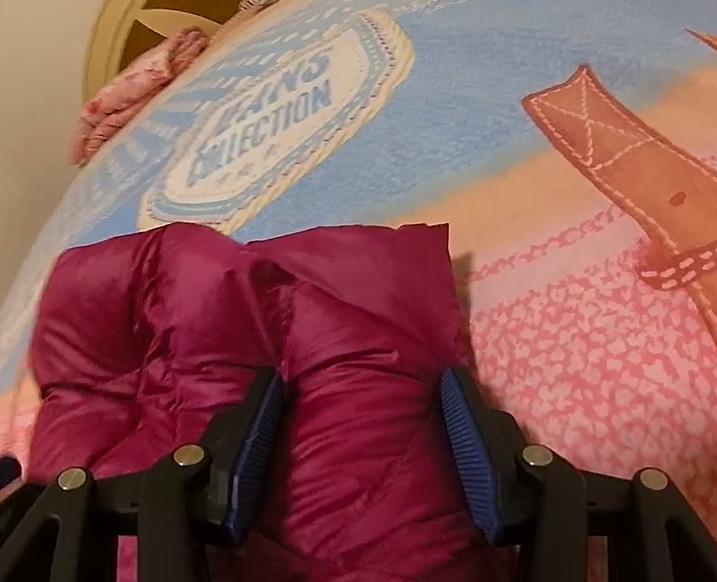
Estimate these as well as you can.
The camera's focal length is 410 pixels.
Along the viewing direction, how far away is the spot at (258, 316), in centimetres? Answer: roughly 12.9 centimetres
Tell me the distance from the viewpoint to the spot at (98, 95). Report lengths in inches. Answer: roughly 40.0 inches
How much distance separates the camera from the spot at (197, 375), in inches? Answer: roughly 4.8 inches
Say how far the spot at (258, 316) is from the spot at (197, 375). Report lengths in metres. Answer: roughly 0.028 metres
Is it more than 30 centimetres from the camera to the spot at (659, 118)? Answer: nope
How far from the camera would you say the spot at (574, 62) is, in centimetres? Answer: roughly 18.2 centimetres
